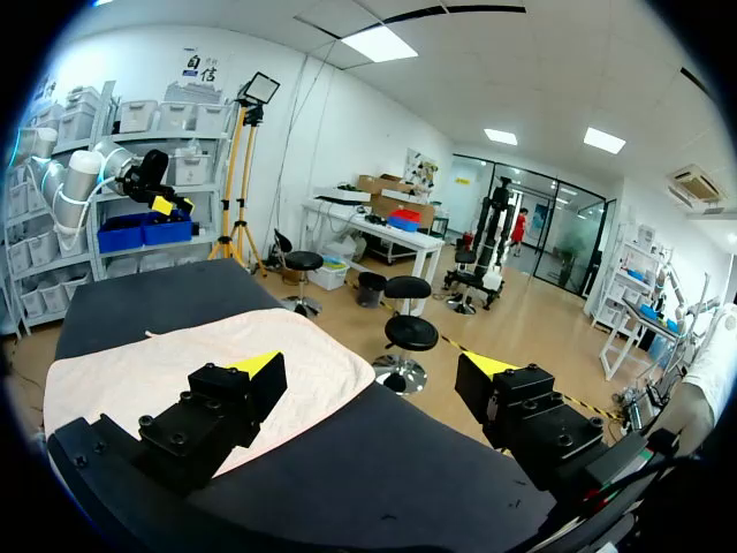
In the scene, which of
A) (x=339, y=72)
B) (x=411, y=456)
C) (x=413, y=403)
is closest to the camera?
(x=411, y=456)

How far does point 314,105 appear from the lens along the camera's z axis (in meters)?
2.200

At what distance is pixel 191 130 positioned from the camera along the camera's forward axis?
4.316 feet

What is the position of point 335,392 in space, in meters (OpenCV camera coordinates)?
(-0.068, 0.208, 0.390)

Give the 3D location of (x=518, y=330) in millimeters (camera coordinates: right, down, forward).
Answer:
(1485, 572, 2133)

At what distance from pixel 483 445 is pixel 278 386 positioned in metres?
0.401

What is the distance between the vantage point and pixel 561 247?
11.555 ft

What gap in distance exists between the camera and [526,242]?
13.502 ft

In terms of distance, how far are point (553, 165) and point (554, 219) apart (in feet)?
3.623

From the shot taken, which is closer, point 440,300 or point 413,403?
point 413,403

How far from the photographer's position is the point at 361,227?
199.2 cm

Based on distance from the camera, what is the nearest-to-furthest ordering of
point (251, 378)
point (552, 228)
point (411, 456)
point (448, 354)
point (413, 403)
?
point (251, 378), point (411, 456), point (413, 403), point (448, 354), point (552, 228)

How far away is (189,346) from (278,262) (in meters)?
2.240

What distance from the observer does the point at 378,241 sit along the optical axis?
3.211 meters

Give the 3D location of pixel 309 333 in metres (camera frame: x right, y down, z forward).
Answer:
(-0.150, 0.136, 0.534)

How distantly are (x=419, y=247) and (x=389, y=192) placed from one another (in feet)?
4.917

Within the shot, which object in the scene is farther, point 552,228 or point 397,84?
point 552,228

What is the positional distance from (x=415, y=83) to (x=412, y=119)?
43.67 inches

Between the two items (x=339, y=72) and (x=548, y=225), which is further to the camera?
(x=548, y=225)

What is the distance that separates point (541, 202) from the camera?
375.0cm

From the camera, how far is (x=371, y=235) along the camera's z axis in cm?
324.5

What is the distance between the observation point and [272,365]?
91 millimetres

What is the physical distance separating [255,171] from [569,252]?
16.535ft
